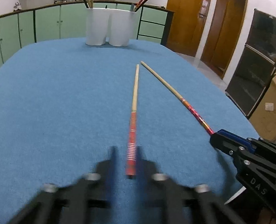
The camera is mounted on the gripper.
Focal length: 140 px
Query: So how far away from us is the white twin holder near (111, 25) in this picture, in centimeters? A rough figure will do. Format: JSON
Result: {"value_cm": 36}
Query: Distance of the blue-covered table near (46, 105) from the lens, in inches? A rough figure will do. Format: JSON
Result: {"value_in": 6}
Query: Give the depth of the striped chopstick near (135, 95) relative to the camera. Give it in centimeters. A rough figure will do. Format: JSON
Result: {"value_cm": 20}
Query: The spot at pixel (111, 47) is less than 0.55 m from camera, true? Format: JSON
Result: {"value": true}
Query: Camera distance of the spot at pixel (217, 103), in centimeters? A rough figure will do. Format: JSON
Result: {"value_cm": 25}
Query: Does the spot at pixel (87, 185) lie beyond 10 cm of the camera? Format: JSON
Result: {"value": false}
